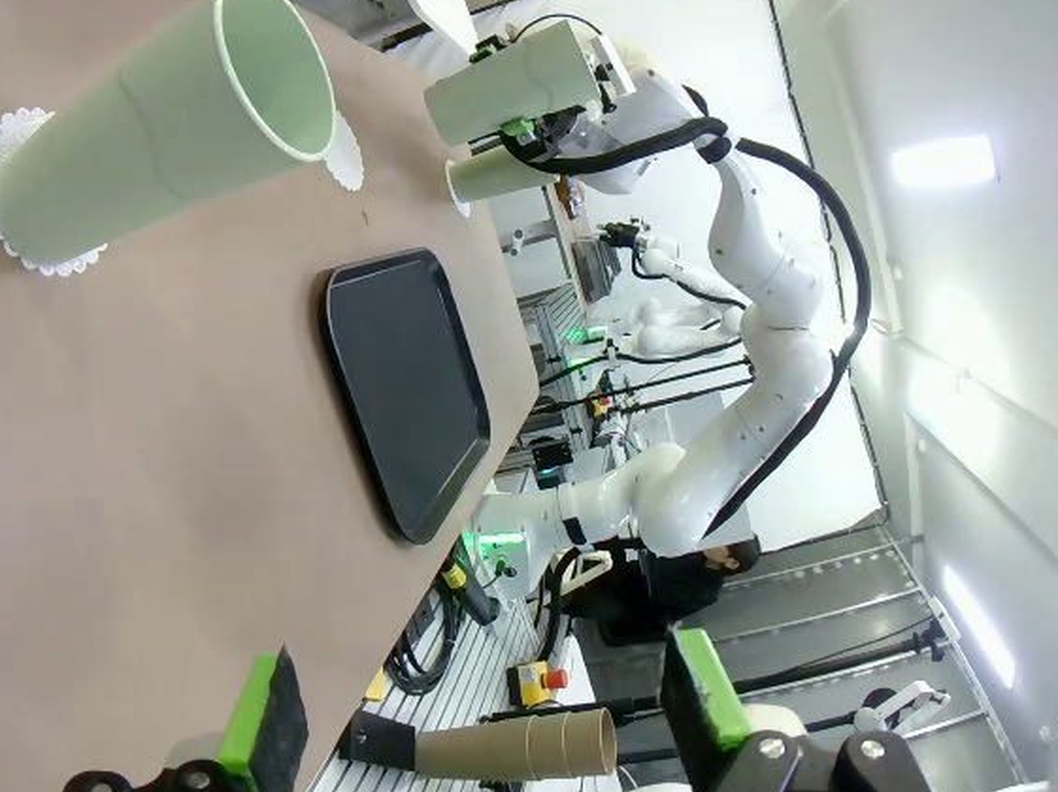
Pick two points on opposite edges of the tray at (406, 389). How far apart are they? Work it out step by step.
Actual size ≈ 26.7 cm
Edges: (369, 260), (448, 514)
Size in pixels = √((448 - 369)² + (514 - 260)²) = 266 px
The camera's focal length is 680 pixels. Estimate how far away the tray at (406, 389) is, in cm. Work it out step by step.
Distance = focal length · actual size / size in pixels = 680 · 26.7 / 266 = 68.3 cm
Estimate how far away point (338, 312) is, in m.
0.57
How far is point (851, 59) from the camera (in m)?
3.28
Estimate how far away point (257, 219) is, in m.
0.48
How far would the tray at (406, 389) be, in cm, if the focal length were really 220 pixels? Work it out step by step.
Distance = focal length · actual size / size in pixels = 220 · 26.7 / 266 = 22.1 cm
